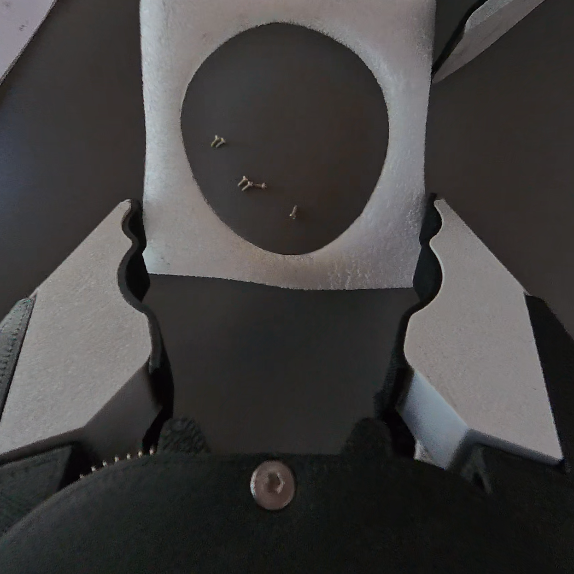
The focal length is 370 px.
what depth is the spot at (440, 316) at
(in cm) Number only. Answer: 8.3
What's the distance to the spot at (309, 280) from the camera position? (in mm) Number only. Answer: 149
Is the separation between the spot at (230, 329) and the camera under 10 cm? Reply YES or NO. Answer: NO.
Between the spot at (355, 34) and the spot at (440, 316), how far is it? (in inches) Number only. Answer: 4.7
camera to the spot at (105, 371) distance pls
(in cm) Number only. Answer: 7.3
